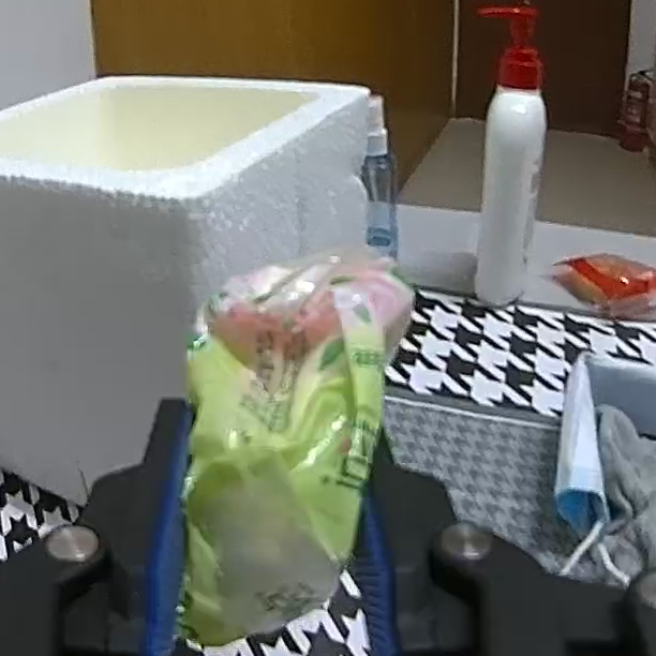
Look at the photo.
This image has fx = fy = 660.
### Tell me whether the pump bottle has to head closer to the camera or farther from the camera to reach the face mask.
closer

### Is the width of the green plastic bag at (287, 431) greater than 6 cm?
No

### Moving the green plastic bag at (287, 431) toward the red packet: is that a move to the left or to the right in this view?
right

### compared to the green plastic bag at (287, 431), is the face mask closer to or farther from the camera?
farther

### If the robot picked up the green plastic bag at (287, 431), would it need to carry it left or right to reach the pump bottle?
right

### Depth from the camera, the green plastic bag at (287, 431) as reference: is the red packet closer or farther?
farther

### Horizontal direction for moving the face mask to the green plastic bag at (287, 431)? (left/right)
left

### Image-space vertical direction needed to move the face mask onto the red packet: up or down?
up

